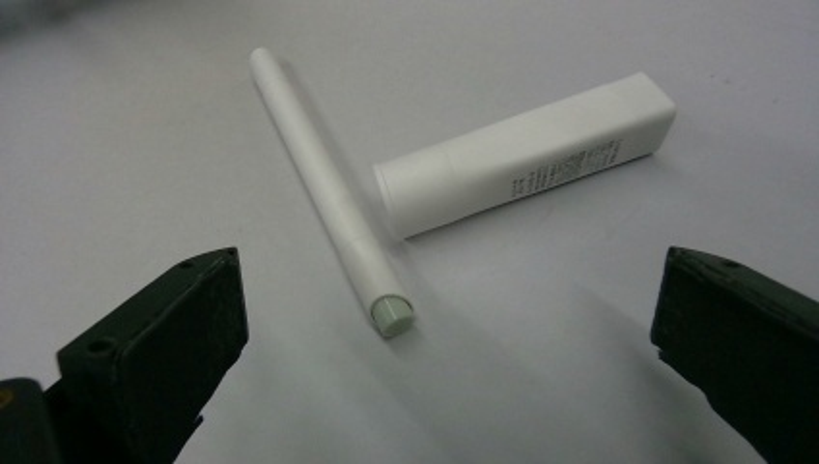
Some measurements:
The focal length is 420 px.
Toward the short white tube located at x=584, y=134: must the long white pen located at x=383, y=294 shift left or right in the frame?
Right

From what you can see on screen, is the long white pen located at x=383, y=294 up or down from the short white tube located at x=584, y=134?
Down

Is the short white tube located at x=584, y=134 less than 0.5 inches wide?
Nope

